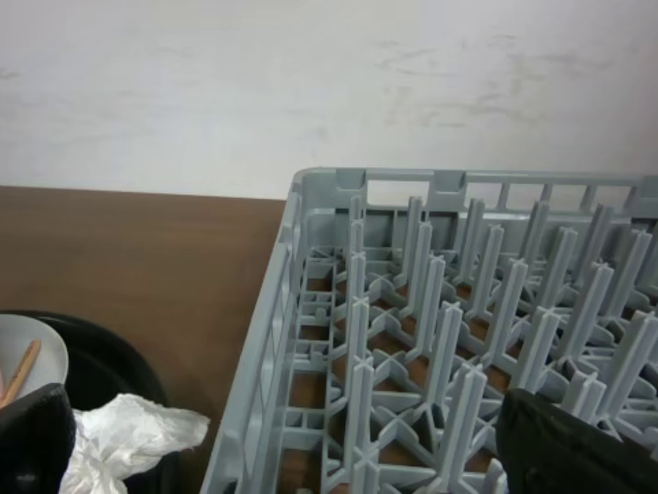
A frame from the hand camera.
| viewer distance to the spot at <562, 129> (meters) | 0.576 |
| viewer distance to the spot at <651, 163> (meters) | 0.592 |
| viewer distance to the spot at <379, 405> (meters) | 0.301 |
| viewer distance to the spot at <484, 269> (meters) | 0.408 |
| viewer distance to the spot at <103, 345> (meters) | 0.339 |
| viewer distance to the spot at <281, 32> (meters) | 0.540 |
